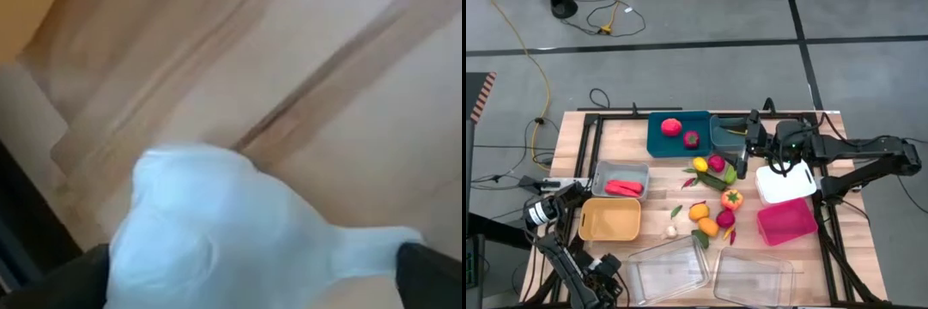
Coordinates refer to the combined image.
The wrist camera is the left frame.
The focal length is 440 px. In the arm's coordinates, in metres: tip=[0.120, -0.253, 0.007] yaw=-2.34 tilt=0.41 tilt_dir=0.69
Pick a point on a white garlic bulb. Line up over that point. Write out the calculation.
White garlic bulb: at (204, 261)
Going straight down, the gripper lands at: (260, 267)
Gap right in the image ≈ -0.007 m
Gap up in the image ≈ 0.009 m
Image right, in the arm's axes = (cos(yaw), sin(yaw)) = (cos(-2.34), sin(-2.34)) = (-0.696, -0.718)
Image up, in the arm's axes = (-sin(yaw), cos(yaw)) = (0.718, -0.696)
Move = gap right × image right + gap up × image up = -0.007 × (-0.696, -0.718) + 0.009 × (0.718, -0.696) = (0.011, -0.001) m
New position = tip + move = (0.120, -0.253) + (0.011, -0.001) = (0.131, -0.254) m
Distance to move = √(0.011² + (-0.001)²) = 0.011 m
Lined up before the move (within 0.02 m)? 0.011 < 0.02, so yes
